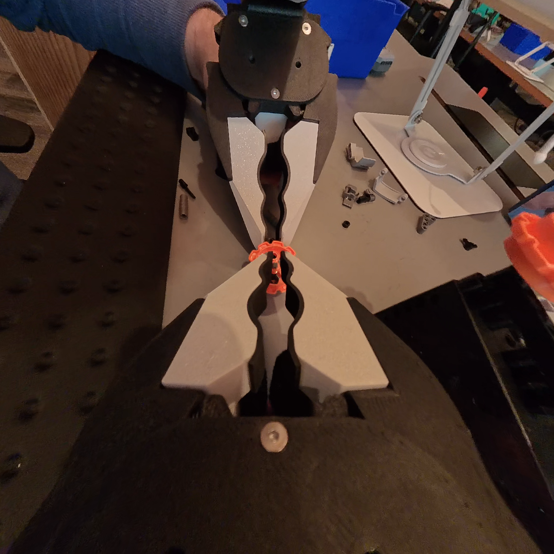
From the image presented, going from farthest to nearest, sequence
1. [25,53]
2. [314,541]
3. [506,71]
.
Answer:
1. [506,71]
2. [25,53]
3. [314,541]

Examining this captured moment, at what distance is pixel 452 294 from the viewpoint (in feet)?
0.35

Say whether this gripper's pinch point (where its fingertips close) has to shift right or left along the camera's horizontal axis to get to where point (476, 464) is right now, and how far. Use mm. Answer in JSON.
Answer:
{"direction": "right", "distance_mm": 42}

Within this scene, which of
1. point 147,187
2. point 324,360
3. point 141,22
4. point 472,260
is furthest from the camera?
point 472,260

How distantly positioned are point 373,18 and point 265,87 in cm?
38.8

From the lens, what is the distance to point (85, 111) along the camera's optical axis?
8.33 inches

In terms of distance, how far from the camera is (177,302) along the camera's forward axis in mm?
169

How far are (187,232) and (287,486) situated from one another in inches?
7.53

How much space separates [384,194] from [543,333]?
238 millimetres

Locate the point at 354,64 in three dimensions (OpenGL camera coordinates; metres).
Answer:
(0.141, 0.388, -0.424)

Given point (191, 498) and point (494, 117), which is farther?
point (494, 117)

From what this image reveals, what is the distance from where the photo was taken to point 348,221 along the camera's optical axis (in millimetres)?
247

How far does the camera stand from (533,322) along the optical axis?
0.09 metres

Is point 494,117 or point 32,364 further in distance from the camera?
point 494,117

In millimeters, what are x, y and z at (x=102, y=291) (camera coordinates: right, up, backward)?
(-107, -9, -142)

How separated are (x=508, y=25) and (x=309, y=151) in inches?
123.04

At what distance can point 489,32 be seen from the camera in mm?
1639

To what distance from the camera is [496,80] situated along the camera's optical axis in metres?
1.63

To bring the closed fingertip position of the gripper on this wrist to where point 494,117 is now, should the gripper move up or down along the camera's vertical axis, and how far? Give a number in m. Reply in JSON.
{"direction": "up", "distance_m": 0.346}

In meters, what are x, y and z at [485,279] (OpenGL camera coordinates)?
(0.092, -0.001, -0.102)

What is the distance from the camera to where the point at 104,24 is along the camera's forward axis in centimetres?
22.3

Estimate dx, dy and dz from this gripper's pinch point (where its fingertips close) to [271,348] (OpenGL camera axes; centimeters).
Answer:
(-0.4, -6.7, -1.6)

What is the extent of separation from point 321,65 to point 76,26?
0.26 meters

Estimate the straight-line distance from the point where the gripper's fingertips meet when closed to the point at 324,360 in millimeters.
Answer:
93

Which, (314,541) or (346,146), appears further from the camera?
(346,146)

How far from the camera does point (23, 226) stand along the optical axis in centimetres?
15.0

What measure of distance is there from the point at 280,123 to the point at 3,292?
208mm
